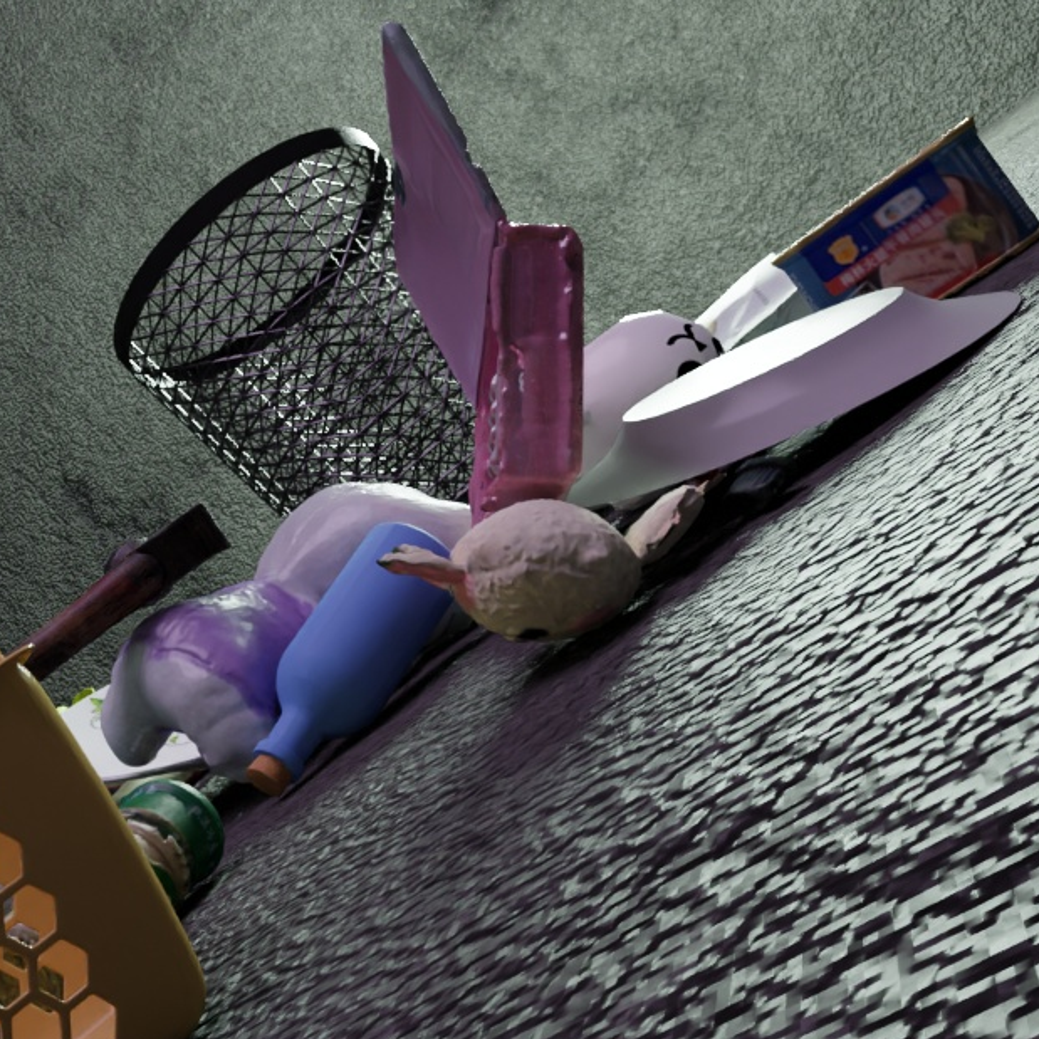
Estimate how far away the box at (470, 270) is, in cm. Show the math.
Endpoints: (394, 22), (540, 500)
Actual size ≈ 20.0 cm
Apparent size = √((540 - 394)² + (500 - 22)²) = 500 px
Focal length ≈ 1540 px
Distance from the camera = focal length · actual size / apparent size = 1540 · 20.0 / 500 = 61.6 cm
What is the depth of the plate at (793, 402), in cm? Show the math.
Endpoints: (569, 496), (1019, 298)
Actual size ≈ 18.2 cm
Apparent size = √((1019 - 569)² + (496 - 298)²) = 492 px
Distance from the camera = focal length · actual size / apparent size = 1540 · 18.2 / 492 = 57.0 cm
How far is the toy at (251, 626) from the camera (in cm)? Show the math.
Endpoints: (386, 483), (131, 765)
Actual size ≈ 18.5 cm
Apparent size = √((386 - 131)² + (765 - 483)²) = 380 px
Distance from the camera = focal length · actual size / apparent size = 1540 · 18.5 / 380 = 75.0 cm
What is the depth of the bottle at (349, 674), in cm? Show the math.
Endpoints: (434, 537), (255, 786)
Actual size ≈ 13.0 cm
Apparent size = √((434 - 255)² + (786 - 537)²) = 307 px
Distance from the camera = focal length · actual size / apparent size = 1540 · 13.0 / 307 = 65.2 cm
